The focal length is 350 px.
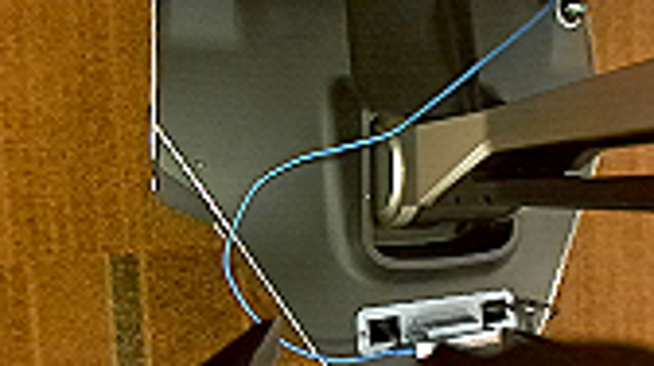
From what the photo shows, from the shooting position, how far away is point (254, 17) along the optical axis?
1.347ft

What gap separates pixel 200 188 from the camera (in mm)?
372

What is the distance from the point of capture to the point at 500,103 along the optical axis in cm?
49.7

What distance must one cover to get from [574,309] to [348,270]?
33.44 inches

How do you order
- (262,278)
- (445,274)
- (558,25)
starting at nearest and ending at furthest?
(262,278) < (445,274) < (558,25)

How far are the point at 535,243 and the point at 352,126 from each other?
339 mm

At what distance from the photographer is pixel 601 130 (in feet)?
0.623

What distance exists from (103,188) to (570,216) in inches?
30.37

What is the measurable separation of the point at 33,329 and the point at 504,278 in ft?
2.502

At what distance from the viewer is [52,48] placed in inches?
23.86

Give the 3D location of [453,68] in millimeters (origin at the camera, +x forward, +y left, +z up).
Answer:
(510, -183, 166)

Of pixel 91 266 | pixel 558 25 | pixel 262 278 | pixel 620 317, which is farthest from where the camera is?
pixel 620 317

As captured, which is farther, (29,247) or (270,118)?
(29,247)

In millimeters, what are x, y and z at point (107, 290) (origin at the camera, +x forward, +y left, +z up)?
(628, 391, -191)

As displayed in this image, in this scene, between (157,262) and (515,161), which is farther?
(157,262)

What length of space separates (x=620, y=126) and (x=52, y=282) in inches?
30.71

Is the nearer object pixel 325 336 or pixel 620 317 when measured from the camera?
pixel 325 336

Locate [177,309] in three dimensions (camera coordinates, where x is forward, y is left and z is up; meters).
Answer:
(0.659, 0.279, -0.236)

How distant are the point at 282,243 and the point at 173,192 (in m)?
0.159

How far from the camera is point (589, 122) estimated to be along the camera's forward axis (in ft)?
0.641

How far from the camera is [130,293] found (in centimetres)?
63.9

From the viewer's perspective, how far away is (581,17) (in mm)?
551

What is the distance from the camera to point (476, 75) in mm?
491
